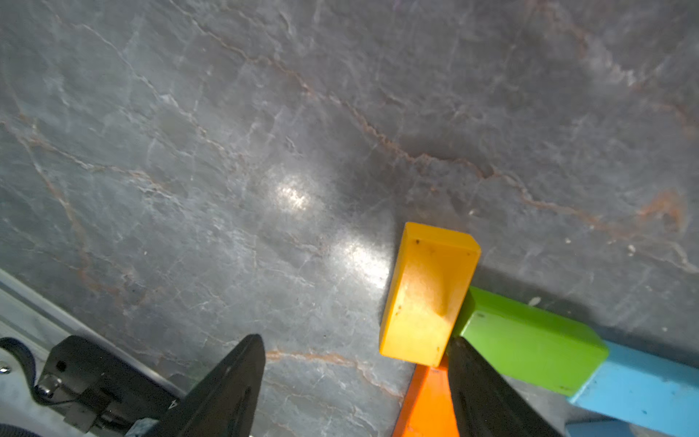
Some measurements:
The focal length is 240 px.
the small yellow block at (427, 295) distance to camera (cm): 10.2
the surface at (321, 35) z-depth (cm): 8.9
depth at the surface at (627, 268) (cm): 10.5
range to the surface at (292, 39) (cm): 9.1
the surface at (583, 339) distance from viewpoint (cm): 10.4
